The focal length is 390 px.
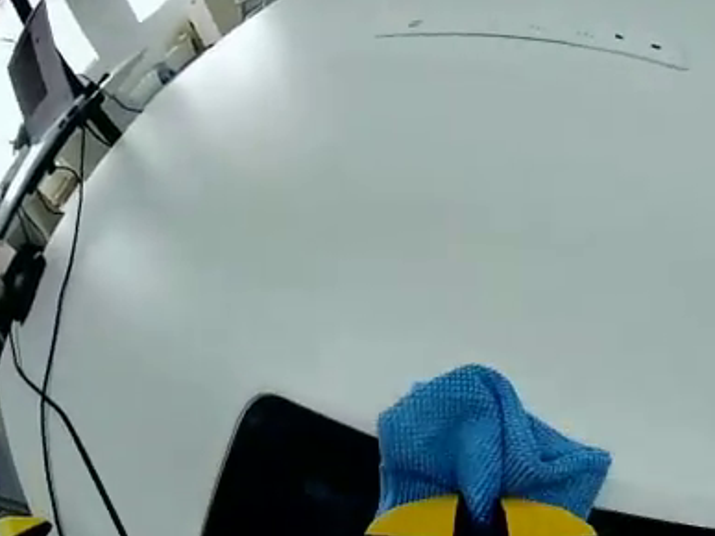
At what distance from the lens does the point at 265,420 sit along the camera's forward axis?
0.163m

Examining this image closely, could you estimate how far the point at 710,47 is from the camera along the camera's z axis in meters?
0.220

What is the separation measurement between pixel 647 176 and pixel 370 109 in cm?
19.3

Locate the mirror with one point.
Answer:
[281, 485]

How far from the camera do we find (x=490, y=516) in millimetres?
86

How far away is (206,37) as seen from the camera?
11.105ft

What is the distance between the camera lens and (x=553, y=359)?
13.3 centimetres

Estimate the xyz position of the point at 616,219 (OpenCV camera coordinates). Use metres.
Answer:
(0.121, -0.028, 0.156)

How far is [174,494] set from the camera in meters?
0.165

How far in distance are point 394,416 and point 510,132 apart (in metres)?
0.182

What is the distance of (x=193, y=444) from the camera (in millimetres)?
176

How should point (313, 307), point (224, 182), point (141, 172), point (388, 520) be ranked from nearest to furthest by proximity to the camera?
1. point (388, 520)
2. point (313, 307)
3. point (224, 182)
4. point (141, 172)

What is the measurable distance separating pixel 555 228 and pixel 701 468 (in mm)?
126

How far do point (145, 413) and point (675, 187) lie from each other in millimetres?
330

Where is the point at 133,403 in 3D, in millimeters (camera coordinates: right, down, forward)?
(-150, 77, 210)

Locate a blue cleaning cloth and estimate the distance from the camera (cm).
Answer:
[484,444], 9.8 cm

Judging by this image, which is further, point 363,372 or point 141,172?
point 141,172

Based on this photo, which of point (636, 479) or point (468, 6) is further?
point (468, 6)

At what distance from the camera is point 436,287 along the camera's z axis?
170mm
